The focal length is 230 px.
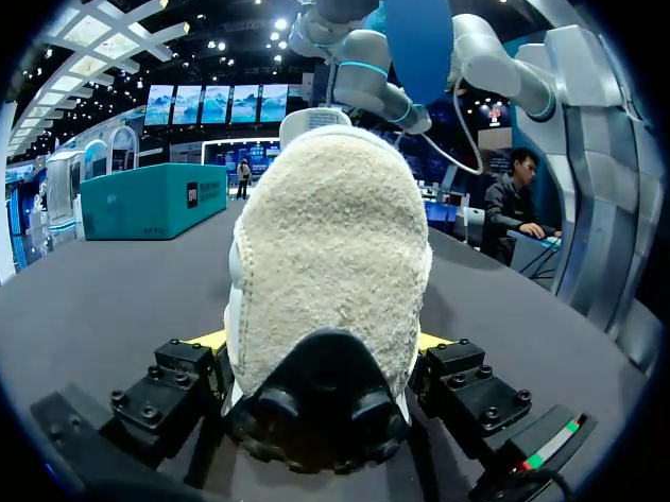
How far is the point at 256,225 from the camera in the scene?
64 mm

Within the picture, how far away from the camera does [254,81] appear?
4.294m

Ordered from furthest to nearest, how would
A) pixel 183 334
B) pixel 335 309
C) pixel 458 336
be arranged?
pixel 458 336, pixel 183 334, pixel 335 309

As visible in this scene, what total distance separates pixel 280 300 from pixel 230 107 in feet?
20.773

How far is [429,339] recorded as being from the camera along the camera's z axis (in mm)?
90

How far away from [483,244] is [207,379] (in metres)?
1.655

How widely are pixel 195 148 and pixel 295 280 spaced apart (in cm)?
635.8

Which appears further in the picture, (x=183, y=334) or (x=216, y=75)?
(x=216, y=75)

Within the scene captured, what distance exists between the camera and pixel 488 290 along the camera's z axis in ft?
0.767

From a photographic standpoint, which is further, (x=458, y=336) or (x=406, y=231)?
(x=458, y=336)

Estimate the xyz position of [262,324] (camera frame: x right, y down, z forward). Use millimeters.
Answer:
(-21, 22, 61)

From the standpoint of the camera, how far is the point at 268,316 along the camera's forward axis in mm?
61

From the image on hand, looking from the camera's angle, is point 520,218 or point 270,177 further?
point 520,218

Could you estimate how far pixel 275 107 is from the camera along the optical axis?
15.674 feet

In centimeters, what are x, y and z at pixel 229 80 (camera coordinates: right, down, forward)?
(-270.5, -446.8, 410.8)

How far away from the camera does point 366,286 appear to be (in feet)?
0.209

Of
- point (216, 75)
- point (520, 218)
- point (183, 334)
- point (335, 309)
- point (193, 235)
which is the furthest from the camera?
point (216, 75)

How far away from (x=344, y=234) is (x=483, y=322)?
7.41 inches

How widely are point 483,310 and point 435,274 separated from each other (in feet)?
0.306

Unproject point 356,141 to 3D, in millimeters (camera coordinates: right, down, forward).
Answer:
(7, -35, 67)

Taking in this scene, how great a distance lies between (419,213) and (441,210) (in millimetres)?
2772

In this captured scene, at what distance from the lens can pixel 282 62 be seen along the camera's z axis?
410.1 centimetres

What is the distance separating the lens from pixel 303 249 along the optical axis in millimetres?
63
